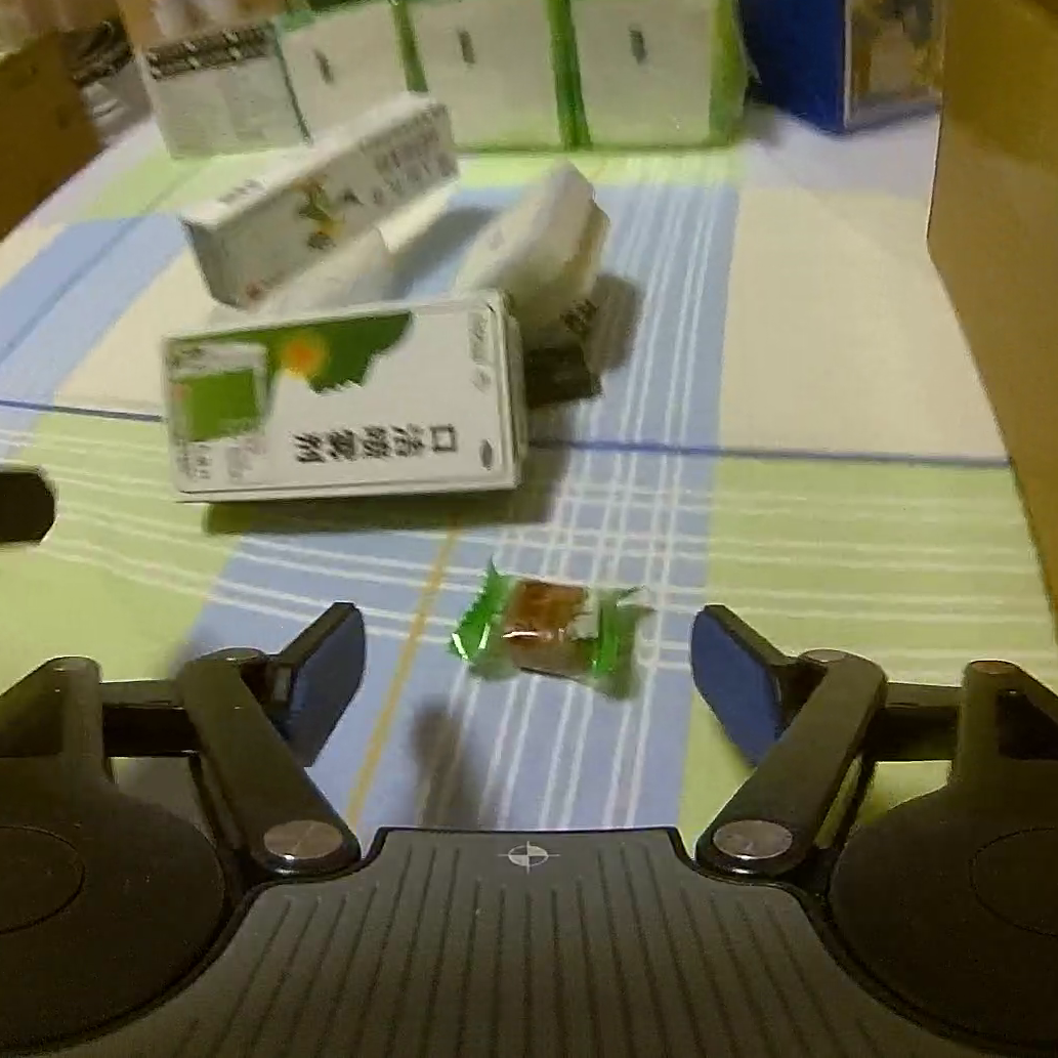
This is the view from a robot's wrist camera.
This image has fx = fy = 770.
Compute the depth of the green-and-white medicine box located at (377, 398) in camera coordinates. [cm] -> 21.8 cm
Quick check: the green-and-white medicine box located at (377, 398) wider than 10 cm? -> no
